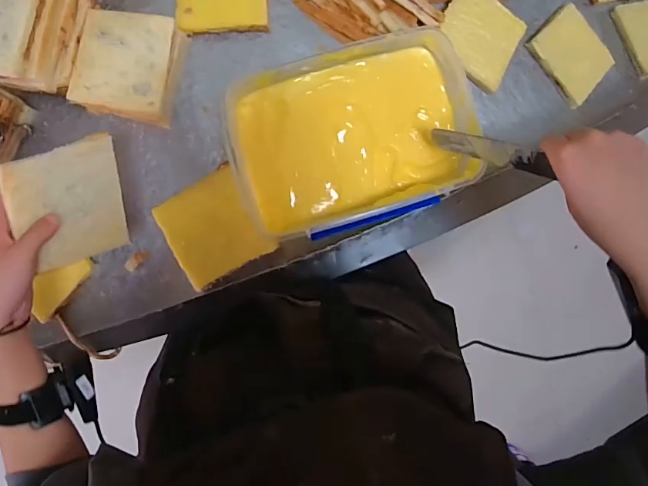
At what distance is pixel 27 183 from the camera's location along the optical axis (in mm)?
339

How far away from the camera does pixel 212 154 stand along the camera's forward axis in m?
0.537

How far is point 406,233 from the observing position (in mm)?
554

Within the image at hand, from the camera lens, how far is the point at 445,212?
1.803 ft

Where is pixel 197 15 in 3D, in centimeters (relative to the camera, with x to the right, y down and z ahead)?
(-13.8, -25.8, 48.1)

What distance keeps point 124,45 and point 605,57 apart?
617 mm

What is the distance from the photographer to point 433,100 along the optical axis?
0.500 metres

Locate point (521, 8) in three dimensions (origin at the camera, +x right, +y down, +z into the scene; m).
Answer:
(0.280, -0.297, 0.542)

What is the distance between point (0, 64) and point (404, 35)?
1.375ft

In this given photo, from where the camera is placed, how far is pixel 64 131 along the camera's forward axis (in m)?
0.505

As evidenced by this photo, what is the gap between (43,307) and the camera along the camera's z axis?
1.602 feet

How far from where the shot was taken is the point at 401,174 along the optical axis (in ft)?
1.671

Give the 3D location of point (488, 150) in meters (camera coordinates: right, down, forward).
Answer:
(0.157, -0.081, 0.423)

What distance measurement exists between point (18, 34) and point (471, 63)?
0.504m

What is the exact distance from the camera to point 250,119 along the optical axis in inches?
19.40
